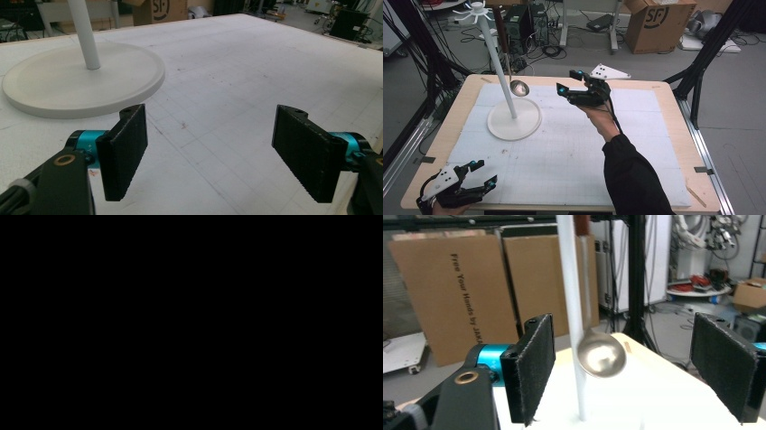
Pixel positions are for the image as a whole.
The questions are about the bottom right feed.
Operator: Grasp planning: width of the ladle bowl located at <601, 354>?
Robot: 6.5 centimetres
